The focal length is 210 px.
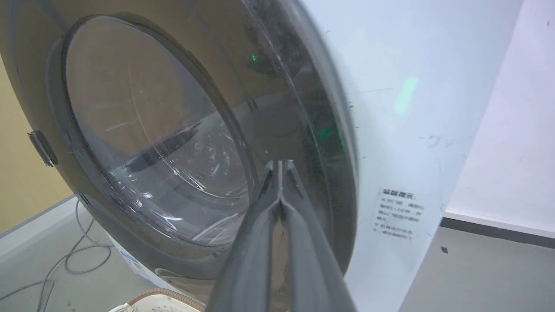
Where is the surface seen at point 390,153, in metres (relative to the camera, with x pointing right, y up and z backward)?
(0.076, 0.001, -0.142)

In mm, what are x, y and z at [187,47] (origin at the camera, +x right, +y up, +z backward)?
(-62, 74, -144)

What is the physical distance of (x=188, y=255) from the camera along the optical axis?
1.032 ft

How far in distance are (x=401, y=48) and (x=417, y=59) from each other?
0.034 feet

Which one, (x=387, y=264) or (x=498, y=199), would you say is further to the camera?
(x=498, y=199)

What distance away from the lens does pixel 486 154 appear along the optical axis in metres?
0.560

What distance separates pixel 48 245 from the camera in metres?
0.738

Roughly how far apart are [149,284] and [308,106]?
2.428 feet

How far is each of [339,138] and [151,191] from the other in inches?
13.65

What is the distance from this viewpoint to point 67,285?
0.603 m

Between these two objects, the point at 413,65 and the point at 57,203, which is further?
the point at 57,203

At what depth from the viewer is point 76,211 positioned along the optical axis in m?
0.883

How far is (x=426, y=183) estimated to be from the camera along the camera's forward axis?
0.142 m

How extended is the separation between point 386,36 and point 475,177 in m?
0.725

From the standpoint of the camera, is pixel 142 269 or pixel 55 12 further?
pixel 142 269

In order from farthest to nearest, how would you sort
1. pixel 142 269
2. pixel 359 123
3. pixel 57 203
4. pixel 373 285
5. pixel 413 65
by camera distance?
pixel 57 203 > pixel 142 269 > pixel 373 285 > pixel 359 123 > pixel 413 65

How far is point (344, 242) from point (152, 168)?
0.317 meters

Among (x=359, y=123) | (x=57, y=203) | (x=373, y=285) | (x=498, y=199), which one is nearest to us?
(x=359, y=123)

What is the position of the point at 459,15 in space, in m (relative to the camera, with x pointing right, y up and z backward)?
(0.088, 0.067, -0.096)

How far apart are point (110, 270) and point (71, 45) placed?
713 mm

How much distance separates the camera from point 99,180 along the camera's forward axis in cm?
33.7

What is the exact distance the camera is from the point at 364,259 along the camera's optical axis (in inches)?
7.92

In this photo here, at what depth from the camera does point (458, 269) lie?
1.899 feet
